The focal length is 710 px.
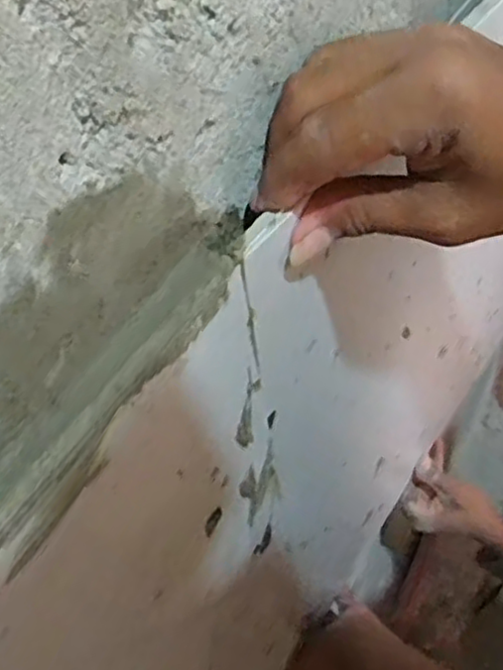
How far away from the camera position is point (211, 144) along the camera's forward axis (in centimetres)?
23.3

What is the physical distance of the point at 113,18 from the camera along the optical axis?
0.170 metres

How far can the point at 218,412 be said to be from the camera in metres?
0.282

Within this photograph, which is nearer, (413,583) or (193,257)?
(193,257)

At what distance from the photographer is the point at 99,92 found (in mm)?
181

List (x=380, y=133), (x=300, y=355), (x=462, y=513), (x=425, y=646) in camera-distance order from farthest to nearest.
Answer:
(x=425, y=646) → (x=462, y=513) → (x=300, y=355) → (x=380, y=133)

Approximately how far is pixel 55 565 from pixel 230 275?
104mm

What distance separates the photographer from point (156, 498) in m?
0.271

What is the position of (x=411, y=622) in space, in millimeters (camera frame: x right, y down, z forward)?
(290, 509, 1340)

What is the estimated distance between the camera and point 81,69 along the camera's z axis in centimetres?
17.3

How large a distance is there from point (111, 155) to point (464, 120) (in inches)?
4.13

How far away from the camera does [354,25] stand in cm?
27.6

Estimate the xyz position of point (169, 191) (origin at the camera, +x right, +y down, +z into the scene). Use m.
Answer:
(-0.026, -0.046, 0.223)

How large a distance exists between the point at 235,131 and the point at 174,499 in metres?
0.140

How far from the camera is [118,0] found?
0.554 feet

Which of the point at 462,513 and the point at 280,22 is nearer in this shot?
the point at 280,22

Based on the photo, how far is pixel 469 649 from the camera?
131.7cm

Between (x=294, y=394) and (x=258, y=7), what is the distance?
187 millimetres

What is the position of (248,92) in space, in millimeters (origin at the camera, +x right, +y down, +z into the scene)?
(-1, -83, 236)

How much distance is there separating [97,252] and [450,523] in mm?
700

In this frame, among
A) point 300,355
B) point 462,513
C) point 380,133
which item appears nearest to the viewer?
point 380,133

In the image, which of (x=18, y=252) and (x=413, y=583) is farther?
(x=413, y=583)

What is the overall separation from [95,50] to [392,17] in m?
0.178
